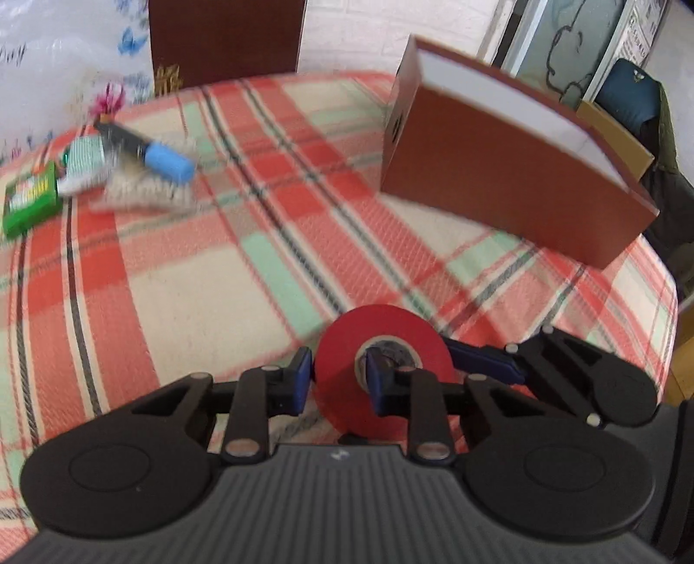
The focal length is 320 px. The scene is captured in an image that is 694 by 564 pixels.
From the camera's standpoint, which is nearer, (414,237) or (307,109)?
(414,237)

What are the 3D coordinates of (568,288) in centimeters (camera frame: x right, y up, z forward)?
(20.3, -0.8, 23.2)

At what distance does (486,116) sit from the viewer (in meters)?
0.177

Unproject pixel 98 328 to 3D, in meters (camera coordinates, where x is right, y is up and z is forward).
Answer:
(-0.135, -0.028, 0.145)

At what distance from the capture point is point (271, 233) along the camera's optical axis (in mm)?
210

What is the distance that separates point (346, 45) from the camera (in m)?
0.416

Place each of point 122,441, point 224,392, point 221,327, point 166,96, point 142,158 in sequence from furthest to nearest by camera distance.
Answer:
point 166,96 > point 142,158 > point 221,327 > point 224,392 > point 122,441

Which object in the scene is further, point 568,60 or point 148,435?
point 568,60

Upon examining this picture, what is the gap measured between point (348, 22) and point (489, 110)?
358 millimetres

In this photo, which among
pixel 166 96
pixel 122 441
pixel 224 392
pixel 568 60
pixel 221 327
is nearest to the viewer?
pixel 122 441

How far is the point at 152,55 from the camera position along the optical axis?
0.850 feet

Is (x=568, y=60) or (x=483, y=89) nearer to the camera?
(x=483, y=89)

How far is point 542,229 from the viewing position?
0.807 feet

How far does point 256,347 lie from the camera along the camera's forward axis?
163 millimetres

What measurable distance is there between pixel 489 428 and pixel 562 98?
4.566ft

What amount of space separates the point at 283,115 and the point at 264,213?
144 mm

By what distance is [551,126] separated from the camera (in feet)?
1.025

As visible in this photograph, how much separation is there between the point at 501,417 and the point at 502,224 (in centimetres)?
22.6

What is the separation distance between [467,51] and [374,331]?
706mm

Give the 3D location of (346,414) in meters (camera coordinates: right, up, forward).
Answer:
(0.004, -0.056, 0.126)

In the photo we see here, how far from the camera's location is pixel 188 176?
0.192 metres

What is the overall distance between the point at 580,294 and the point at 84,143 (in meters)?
0.449

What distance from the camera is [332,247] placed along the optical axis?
0.694 ft
